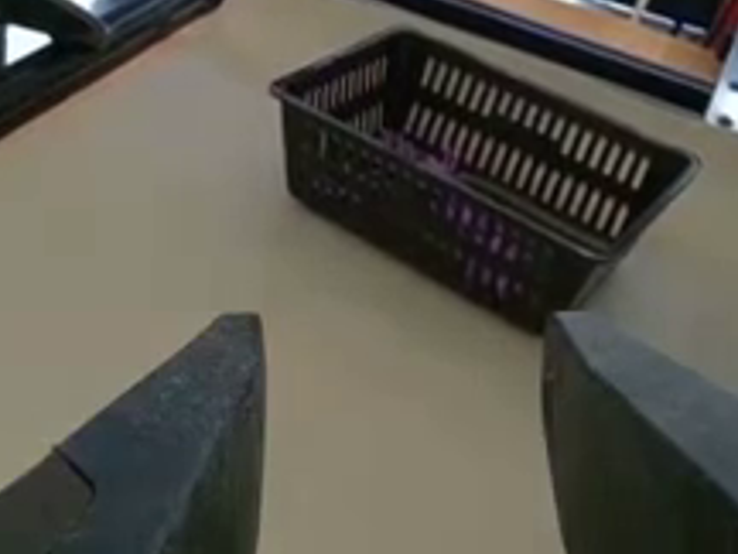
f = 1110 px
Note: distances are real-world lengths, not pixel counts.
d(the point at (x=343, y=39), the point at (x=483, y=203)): 9.5 in
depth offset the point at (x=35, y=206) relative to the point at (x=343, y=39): -7.4 in
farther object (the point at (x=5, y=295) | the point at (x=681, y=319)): the point at (x=681, y=319)
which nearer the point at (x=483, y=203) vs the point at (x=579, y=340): the point at (x=579, y=340)
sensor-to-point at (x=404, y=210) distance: 17.2 in
